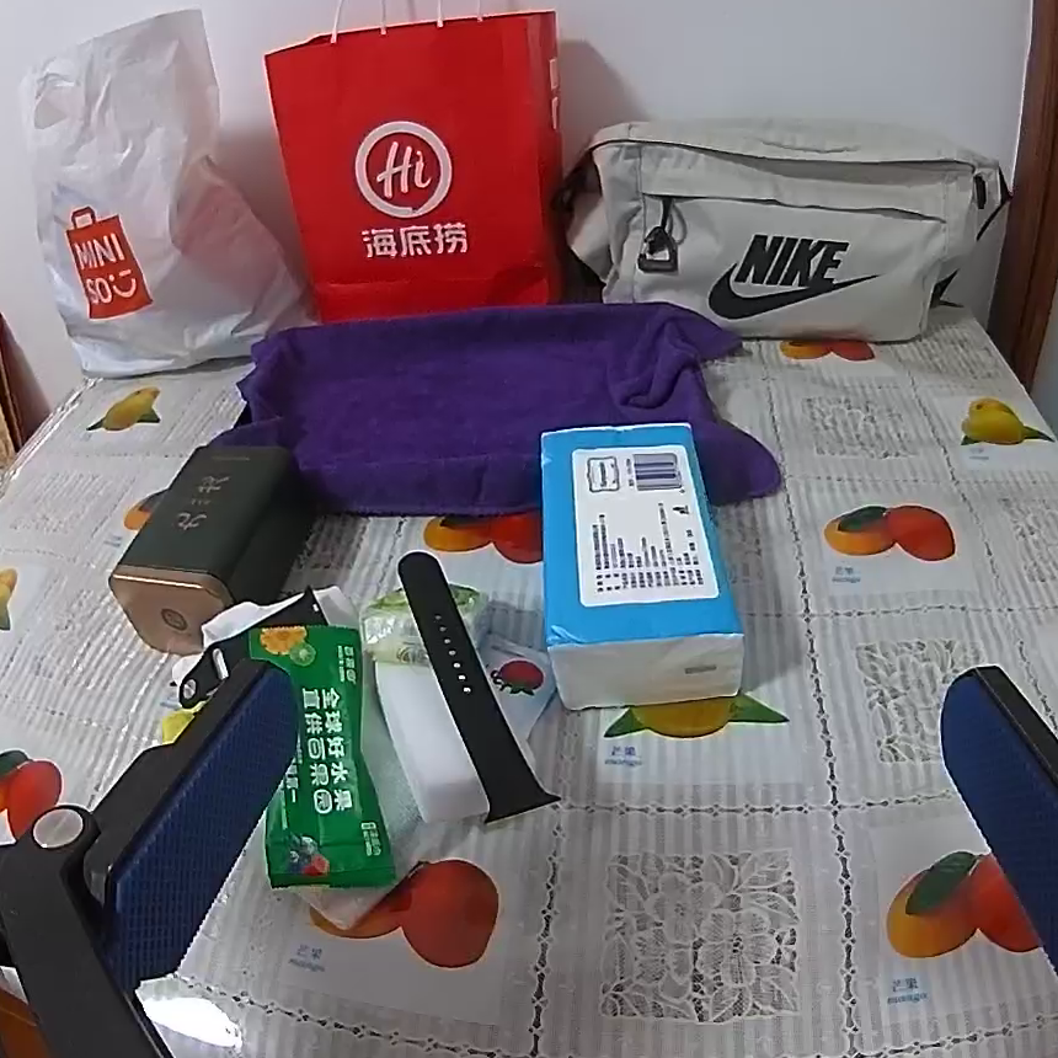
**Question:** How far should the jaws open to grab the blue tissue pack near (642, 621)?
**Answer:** Approximately 86 millimetres

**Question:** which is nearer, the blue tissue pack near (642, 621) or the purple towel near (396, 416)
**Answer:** The blue tissue pack

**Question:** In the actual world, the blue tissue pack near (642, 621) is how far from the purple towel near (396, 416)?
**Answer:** Approximately 306 millimetres

